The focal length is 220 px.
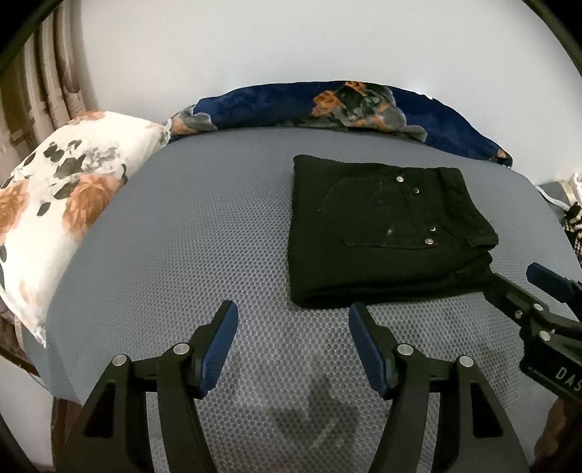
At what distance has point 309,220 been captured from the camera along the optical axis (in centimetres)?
24.2

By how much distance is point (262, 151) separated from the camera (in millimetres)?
422

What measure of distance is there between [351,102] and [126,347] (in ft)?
1.974

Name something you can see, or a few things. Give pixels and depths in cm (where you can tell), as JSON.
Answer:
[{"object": "grey mattress", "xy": [174, 233], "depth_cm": 27.7}, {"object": "blue blanket", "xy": [327, 106], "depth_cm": 44.4}, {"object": "floral pillow", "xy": [54, 203]}, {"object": "pants", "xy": [382, 239], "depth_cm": 21.4}]

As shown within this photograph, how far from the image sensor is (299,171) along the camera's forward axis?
29.9 cm

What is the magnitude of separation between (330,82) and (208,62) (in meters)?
0.354

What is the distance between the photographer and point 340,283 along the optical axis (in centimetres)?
18.7

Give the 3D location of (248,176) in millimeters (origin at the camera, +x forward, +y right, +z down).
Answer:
(361, -74, -119)

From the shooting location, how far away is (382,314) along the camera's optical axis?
0.631ft

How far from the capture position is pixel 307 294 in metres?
0.192

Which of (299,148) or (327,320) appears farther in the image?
(299,148)

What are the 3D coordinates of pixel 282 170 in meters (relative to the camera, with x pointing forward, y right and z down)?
(0.368, -0.016, -0.129)

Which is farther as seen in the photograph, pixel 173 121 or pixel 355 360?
pixel 173 121

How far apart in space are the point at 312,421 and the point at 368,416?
4.5 centimetres

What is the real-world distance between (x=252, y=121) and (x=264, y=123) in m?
0.031

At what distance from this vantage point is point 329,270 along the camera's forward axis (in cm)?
19.8

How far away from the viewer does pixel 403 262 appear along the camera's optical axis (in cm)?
19.5

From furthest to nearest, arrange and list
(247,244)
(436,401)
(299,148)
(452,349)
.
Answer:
1. (299,148)
2. (247,244)
3. (452,349)
4. (436,401)
